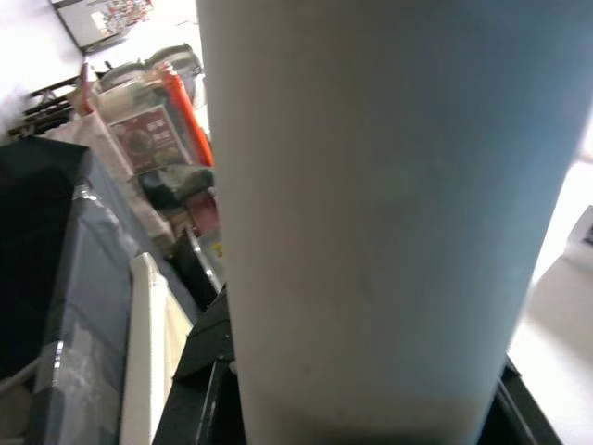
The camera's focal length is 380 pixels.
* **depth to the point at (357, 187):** 4 centimetres
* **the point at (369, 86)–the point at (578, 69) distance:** 2 centimetres
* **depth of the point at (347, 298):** 5 centimetres
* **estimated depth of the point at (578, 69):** 4 centimetres
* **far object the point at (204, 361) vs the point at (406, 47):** The point at (204, 361)
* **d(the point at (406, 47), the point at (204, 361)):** 6 centimetres
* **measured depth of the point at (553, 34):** 4 centimetres
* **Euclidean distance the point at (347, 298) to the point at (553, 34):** 4 centimetres
